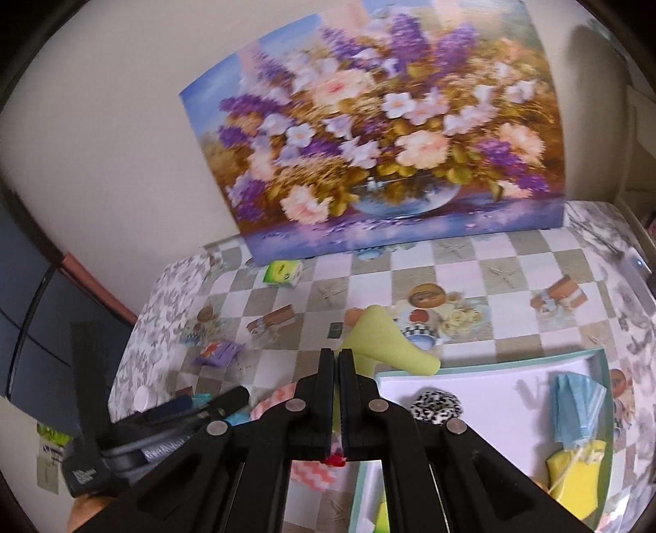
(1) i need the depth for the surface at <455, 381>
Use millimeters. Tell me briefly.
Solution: I'd say 250 mm.
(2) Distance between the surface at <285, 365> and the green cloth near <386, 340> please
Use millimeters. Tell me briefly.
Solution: I get 233 mm.
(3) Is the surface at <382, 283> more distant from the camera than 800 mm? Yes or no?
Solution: No
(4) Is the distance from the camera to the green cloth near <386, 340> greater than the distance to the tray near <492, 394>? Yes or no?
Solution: No
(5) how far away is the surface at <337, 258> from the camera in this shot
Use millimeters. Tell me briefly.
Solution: Somewhere near 439 mm.
